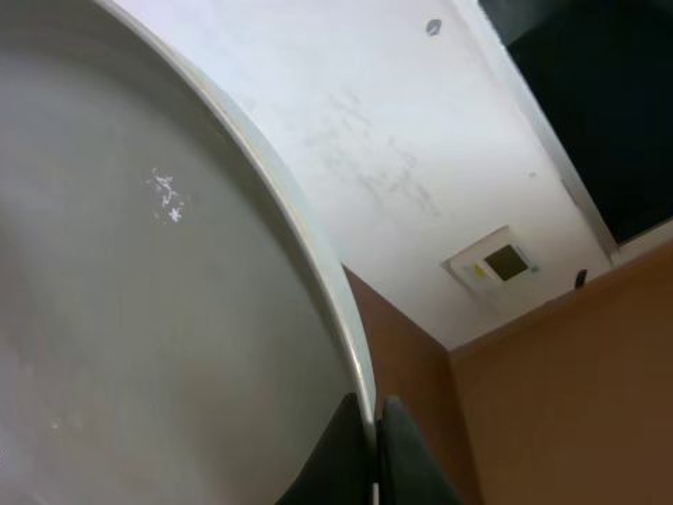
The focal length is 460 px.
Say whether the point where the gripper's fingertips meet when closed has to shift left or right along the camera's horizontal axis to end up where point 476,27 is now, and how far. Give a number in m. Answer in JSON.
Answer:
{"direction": "right", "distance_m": 0.166}

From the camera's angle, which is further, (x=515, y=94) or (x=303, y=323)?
(x=515, y=94)

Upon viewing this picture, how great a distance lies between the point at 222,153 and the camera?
0.105m

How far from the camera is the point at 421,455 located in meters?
0.067

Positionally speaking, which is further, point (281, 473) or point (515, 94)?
point (515, 94)

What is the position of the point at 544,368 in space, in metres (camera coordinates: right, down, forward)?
(0.395, 0.220, 0.834)

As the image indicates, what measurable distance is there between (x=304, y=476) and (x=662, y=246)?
96.2cm

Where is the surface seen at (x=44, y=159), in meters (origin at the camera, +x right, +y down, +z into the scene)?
(-0.078, -0.025, 0.128)

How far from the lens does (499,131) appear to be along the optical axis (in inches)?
25.39

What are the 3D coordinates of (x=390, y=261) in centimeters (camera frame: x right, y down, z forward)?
(9.7, 1.6, 80.7)

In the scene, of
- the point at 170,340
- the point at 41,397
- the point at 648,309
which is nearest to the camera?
the point at 170,340

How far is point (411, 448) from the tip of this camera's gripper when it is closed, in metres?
0.027

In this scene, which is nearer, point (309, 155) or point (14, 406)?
point (14, 406)

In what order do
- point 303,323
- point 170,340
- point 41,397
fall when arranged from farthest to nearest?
point 41,397
point 170,340
point 303,323

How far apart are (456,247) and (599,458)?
413 millimetres

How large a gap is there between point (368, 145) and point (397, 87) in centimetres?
9.2

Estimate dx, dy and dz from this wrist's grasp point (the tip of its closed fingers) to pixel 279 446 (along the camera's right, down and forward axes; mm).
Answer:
(-22, 19, 33)

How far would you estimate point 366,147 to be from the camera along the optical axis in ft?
2.148

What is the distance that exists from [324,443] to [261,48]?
569mm

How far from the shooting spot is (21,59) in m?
0.114

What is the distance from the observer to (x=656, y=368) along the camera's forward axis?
713mm

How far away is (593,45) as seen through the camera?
564mm

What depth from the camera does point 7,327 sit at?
0.155 metres

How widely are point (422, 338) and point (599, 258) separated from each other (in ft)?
1.227

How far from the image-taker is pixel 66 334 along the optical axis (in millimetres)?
149

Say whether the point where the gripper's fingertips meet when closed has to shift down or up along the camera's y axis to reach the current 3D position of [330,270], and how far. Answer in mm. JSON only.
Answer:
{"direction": "up", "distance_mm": 31}

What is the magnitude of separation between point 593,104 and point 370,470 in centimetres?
69.8
